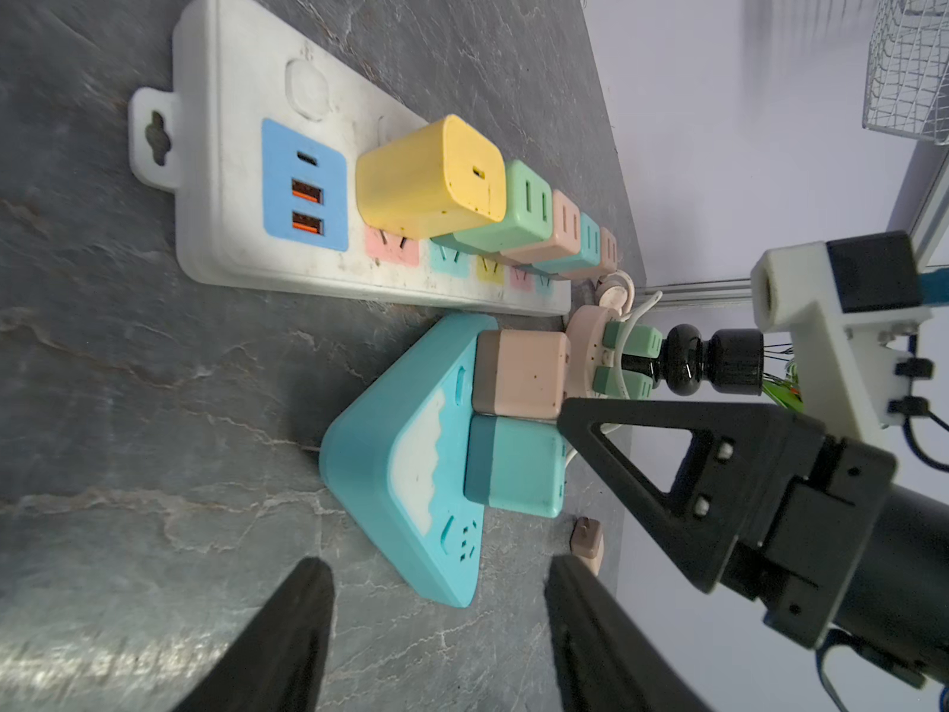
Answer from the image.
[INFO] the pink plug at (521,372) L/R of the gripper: right
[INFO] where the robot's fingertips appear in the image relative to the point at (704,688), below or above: above
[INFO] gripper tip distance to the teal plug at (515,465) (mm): 102
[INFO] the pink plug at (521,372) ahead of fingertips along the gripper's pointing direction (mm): 106
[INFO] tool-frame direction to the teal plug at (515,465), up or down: down
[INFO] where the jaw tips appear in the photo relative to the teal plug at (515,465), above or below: below
